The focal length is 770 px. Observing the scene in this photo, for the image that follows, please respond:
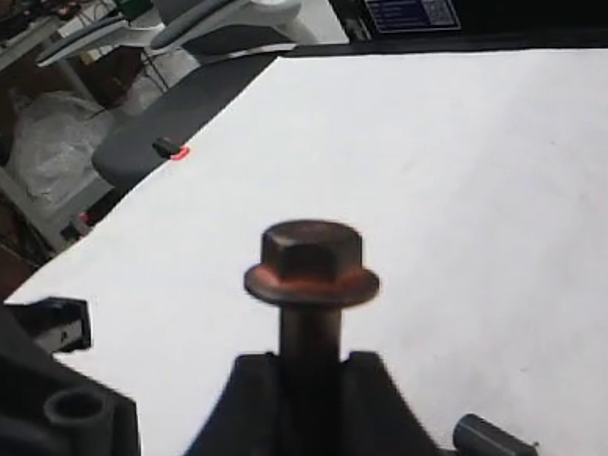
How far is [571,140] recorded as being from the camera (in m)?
0.479

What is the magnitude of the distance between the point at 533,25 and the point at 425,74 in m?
0.095

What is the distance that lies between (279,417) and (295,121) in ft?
1.989

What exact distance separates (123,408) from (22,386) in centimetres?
2.5

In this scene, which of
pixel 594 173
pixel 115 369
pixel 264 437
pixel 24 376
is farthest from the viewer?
pixel 115 369

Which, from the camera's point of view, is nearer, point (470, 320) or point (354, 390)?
point (354, 390)

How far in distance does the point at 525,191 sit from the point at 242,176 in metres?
0.279

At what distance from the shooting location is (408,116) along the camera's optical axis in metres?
0.604

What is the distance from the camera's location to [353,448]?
0.101 metres

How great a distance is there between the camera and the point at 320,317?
0.104 m

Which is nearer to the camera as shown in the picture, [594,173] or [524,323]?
[524,323]

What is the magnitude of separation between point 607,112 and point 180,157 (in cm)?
42.4

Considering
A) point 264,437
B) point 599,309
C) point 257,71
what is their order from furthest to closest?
point 257,71 > point 599,309 > point 264,437

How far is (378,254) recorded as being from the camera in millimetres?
486

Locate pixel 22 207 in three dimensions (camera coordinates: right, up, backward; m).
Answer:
(-0.640, 0.047, -1.769)

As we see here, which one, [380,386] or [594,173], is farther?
[594,173]

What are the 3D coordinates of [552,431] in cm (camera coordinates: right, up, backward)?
(10.6, -8.7, -33.1)

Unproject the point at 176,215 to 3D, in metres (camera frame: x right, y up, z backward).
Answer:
(-0.111, 0.011, -0.672)

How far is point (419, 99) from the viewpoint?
61.9 cm

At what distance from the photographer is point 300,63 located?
812 millimetres

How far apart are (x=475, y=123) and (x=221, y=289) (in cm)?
21.7

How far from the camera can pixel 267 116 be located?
741mm

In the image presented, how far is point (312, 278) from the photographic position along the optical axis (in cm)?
10.4
